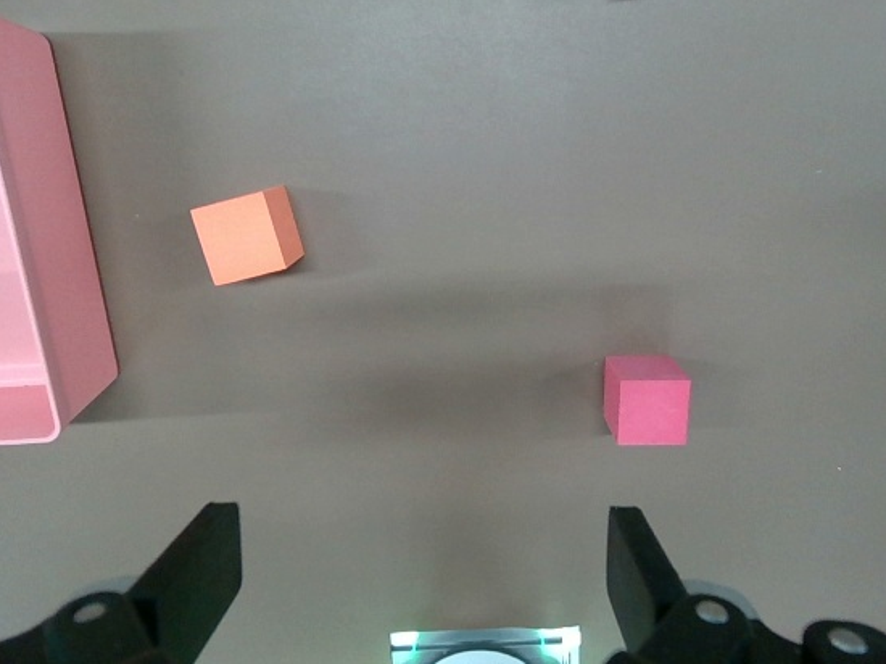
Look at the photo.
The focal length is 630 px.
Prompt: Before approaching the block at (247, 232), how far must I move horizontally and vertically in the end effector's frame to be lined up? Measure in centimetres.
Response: left: 15.8 cm / up: 7.4 cm

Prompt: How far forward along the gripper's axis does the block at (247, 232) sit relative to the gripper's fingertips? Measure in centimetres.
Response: roughly 32.2 cm

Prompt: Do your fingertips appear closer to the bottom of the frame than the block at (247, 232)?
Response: yes

